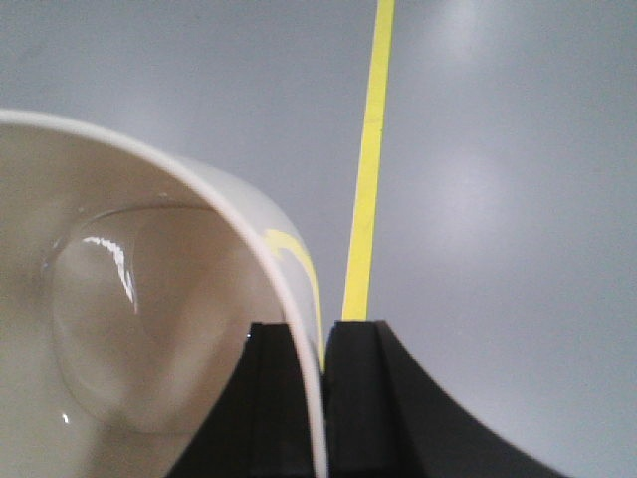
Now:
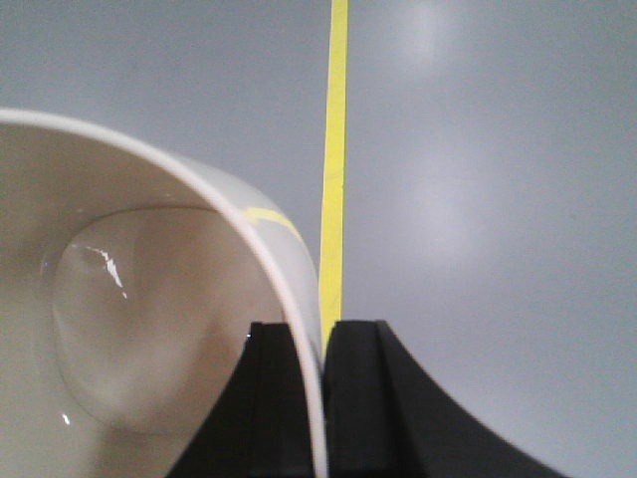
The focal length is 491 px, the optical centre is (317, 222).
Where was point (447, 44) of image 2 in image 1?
[491, 51]
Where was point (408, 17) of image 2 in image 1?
[453, 22]
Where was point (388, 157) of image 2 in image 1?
[424, 161]
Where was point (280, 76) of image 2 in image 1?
[321, 74]
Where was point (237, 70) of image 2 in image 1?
[279, 65]
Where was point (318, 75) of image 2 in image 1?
[359, 75]
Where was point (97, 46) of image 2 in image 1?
[145, 34]
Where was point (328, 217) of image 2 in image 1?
[360, 216]
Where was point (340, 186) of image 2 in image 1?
[374, 186]
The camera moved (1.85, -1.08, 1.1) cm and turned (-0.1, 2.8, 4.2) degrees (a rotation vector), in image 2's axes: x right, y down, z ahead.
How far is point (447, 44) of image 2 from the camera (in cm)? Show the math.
Match in image 1: (491, 51)
Lens distortion: small
Corrected for the turn = (491, 51) rotated by (0.1, -2.8, -4.2) degrees = (452, 41)
Shift in x = 452 - 447 = 5 px, too small to triangulate
Depth by eye: about 160.4 cm
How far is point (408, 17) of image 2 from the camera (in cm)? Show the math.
Match in image 1: (453, 22)
Lens distortion: small
Corrected for the turn = (453, 22) rotated by (0.1, -2.8, -4.2) degrees = (413, 15)
Shift in x = 413 - 408 = 5 px, too small to triangulate
Depth by eye: about 169.3 cm
